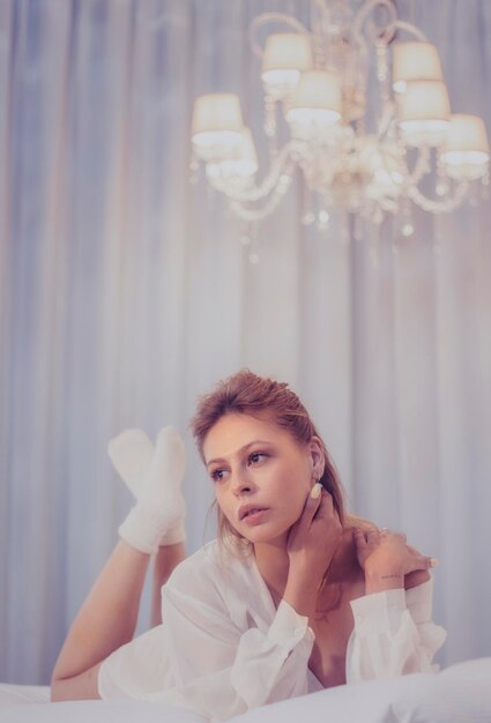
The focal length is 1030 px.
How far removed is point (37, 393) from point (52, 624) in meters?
0.79

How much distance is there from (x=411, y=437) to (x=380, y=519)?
0.31 meters

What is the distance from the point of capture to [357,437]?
3699 mm

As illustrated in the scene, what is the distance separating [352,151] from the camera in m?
3.04

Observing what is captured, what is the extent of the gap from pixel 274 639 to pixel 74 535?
211cm

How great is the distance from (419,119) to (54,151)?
4.79 feet

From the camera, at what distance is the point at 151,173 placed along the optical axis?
371 centimetres

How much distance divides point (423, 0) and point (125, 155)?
3.99 ft

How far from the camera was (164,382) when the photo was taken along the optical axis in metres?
3.63

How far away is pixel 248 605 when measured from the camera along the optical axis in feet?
5.52

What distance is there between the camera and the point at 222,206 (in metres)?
3.71

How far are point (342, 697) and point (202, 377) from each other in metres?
2.59

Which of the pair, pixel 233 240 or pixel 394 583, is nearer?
pixel 394 583

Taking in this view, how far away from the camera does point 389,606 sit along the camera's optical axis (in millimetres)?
1564

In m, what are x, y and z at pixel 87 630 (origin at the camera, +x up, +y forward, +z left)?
(-0.59, 2.27, 0.35)

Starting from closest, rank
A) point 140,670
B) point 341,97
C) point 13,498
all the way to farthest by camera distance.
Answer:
point 140,670 → point 341,97 → point 13,498

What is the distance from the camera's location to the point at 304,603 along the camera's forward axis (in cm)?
158

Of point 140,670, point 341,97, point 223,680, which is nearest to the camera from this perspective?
point 223,680

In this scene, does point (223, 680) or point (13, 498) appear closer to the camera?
point (223, 680)

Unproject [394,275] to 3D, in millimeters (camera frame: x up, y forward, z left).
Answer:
(308, 3705, -534)

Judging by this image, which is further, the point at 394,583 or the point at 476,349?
the point at 476,349

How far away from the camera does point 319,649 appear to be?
5.62ft

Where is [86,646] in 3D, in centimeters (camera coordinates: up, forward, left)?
(-62, 225, 35)
